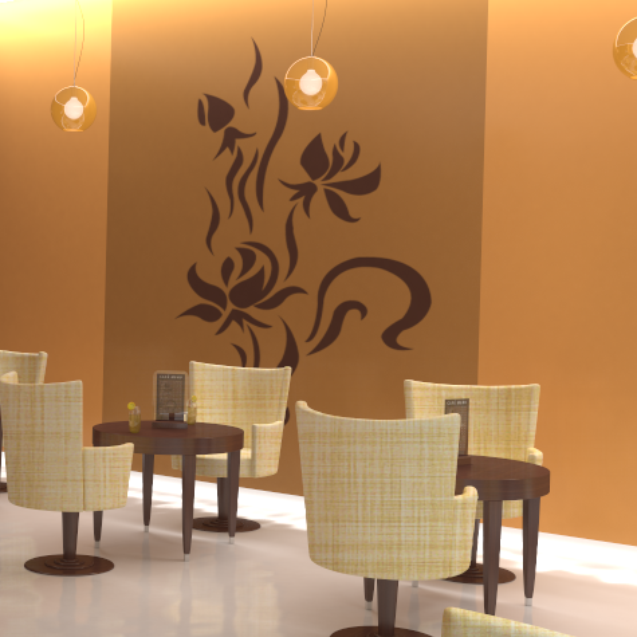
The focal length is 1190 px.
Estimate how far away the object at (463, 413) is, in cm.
564.8
